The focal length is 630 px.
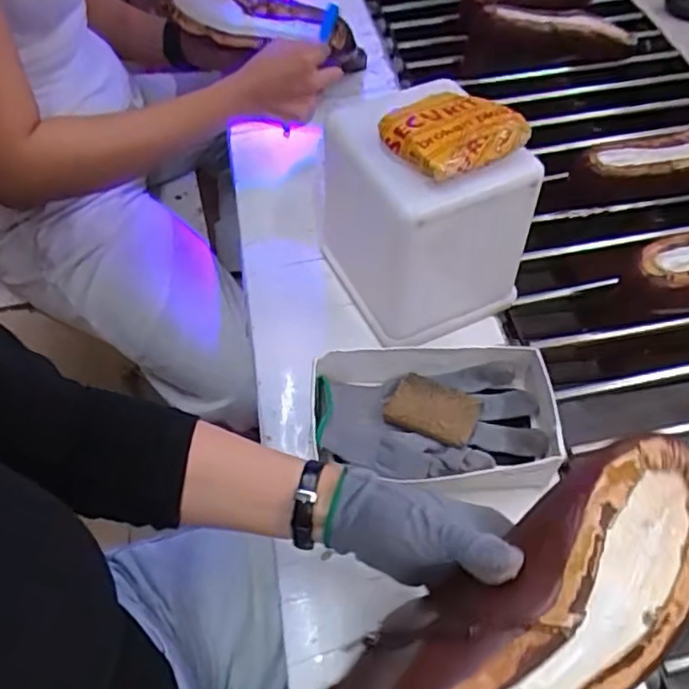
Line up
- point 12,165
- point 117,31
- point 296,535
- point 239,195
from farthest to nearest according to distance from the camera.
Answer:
point 117,31
point 239,195
point 12,165
point 296,535

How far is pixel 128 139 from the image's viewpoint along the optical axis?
2.118 ft

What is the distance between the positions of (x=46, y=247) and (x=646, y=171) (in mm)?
716

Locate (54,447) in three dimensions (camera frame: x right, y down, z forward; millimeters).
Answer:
(-171, 61, 373)

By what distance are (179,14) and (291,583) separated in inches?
26.33

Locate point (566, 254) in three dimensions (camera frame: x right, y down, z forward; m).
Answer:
(0.250, -0.102, 0.715)

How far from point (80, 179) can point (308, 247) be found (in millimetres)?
229

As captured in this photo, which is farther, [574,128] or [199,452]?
[574,128]

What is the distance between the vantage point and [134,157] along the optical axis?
66.6 centimetres

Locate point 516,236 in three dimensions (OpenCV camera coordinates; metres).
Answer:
(0.146, -0.091, 0.538)

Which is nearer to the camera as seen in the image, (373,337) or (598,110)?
(373,337)

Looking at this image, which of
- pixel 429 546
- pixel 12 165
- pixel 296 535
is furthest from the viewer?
pixel 12 165

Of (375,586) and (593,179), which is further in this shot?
(593,179)

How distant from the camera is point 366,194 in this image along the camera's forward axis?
535 mm

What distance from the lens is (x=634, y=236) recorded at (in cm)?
73.5

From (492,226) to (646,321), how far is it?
0.25 metres

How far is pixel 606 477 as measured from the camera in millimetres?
325

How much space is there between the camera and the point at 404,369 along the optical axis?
0.54m

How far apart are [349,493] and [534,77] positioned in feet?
2.63

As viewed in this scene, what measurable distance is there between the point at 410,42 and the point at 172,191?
1.496ft

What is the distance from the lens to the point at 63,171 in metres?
0.60

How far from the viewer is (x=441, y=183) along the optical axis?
0.47 metres

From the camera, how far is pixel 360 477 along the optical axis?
0.40 m
